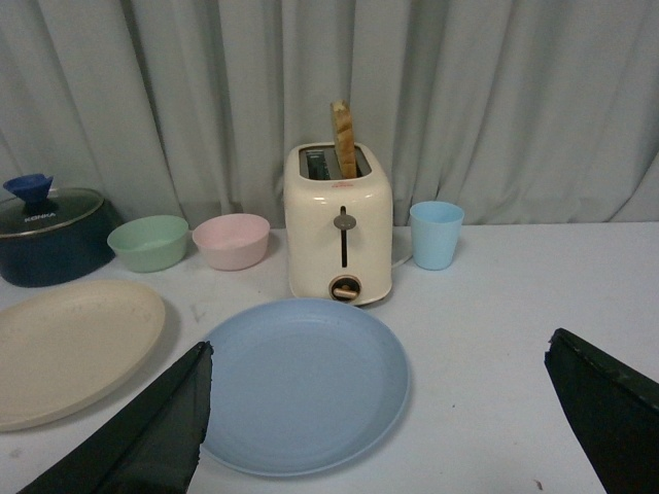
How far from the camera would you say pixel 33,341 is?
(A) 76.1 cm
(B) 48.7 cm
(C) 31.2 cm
(B)

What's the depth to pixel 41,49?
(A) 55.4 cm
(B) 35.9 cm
(A)

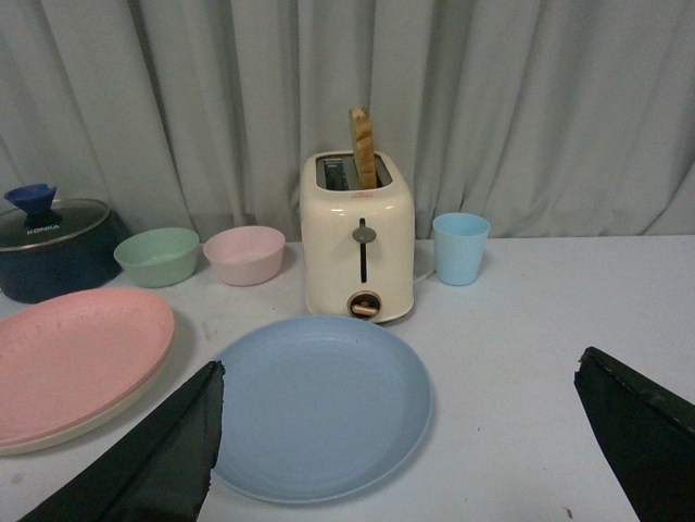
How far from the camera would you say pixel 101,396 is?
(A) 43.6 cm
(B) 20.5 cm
(A)

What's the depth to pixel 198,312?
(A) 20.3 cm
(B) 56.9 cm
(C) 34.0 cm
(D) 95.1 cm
(B)

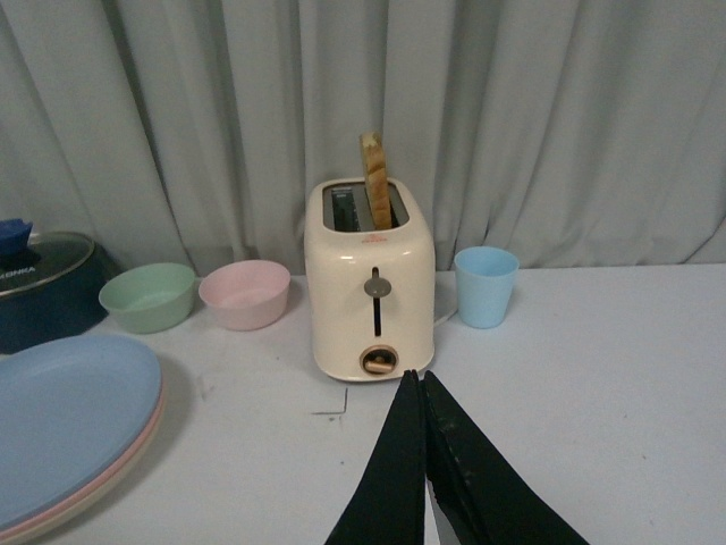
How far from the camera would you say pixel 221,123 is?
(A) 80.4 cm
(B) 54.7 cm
(B)

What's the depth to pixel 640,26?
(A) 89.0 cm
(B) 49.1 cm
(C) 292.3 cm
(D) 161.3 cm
(B)

